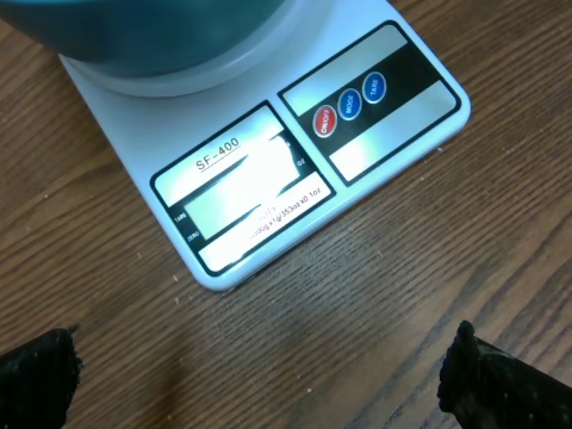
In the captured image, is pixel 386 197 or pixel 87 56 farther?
pixel 386 197

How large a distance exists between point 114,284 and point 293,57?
5.55 inches

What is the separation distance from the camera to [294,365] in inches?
6.78

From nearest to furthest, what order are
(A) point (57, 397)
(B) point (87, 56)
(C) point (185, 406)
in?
(A) point (57, 397) → (B) point (87, 56) → (C) point (185, 406)

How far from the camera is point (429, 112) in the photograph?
182 millimetres

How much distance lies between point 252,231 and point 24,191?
0.436 feet

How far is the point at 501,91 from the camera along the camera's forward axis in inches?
7.87

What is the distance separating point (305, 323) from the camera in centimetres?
17.6

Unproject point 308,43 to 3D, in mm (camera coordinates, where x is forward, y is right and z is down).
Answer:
(188, 10, -83)

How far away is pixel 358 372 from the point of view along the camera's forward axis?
0.558ft

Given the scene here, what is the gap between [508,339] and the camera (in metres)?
0.17

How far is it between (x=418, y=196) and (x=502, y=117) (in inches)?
2.33

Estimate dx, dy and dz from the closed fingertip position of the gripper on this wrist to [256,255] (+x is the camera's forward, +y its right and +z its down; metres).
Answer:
(0.076, -0.008, -0.016)

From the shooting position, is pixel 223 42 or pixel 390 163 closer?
pixel 223 42

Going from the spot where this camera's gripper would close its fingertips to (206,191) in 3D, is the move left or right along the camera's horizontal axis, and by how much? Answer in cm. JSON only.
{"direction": "left", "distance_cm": 3.1}

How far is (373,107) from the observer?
0.18 meters

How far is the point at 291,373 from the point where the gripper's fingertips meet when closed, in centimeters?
8.5

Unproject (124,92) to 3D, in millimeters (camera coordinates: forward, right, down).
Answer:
(179, -76, -58)

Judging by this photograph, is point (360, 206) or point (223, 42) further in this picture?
point (360, 206)

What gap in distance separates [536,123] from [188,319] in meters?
0.19

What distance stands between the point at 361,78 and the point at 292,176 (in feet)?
0.19

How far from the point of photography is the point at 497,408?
0.257ft

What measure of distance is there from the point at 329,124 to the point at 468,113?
0.212 ft

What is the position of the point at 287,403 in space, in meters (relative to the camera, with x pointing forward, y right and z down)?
(0.168, 0.001, 0.082)

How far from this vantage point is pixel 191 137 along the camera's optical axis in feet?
0.59

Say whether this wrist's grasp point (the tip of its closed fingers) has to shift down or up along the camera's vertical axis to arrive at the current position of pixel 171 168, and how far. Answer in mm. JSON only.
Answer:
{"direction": "up", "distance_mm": 55}

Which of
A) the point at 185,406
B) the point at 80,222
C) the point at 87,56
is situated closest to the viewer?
the point at 87,56
